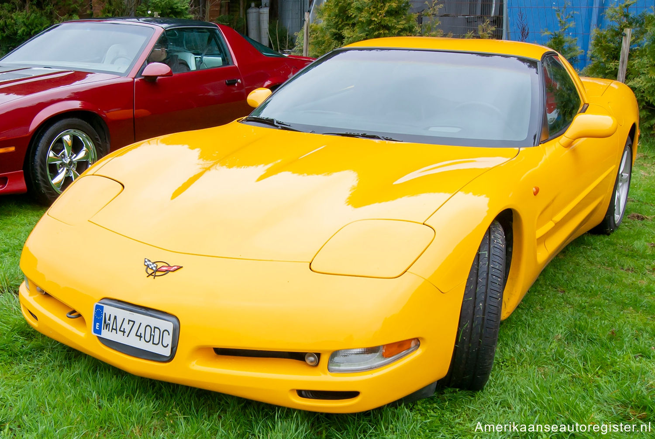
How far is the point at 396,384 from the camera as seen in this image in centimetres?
184

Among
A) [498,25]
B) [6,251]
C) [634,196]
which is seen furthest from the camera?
[498,25]

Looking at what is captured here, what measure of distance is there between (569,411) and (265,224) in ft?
3.98

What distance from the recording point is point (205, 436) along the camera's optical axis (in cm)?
191

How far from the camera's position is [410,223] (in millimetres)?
1988

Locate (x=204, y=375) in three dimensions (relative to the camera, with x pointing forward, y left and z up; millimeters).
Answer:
(1813, 366, -462)

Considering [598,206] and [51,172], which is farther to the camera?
[51,172]

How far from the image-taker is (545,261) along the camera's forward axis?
270 centimetres

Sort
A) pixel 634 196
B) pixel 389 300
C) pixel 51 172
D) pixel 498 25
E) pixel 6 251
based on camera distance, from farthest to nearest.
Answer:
pixel 498 25 > pixel 634 196 > pixel 51 172 > pixel 6 251 > pixel 389 300

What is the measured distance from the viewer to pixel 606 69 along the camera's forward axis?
7.43 meters

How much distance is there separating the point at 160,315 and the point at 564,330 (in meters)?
1.78

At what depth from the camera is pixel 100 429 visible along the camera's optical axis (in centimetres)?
194

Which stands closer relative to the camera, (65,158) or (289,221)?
(289,221)

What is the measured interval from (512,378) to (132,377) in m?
1.39

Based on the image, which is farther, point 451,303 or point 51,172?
point 51,172

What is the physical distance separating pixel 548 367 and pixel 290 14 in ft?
48.2

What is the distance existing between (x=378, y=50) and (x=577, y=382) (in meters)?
1.99

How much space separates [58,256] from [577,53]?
7.03 metres

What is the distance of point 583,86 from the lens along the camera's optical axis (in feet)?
12.7

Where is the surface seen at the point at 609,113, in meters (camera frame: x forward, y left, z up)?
(3.67, -1.69, 0.64)

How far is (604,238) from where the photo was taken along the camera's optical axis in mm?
4051

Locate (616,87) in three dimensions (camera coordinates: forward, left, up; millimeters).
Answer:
(4309, -2041, 929)

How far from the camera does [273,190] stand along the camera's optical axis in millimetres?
2240
